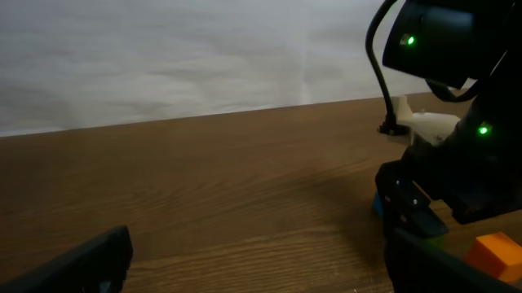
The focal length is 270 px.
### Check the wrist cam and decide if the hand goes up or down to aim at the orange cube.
down

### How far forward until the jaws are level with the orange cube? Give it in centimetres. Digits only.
9

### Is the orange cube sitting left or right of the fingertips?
right

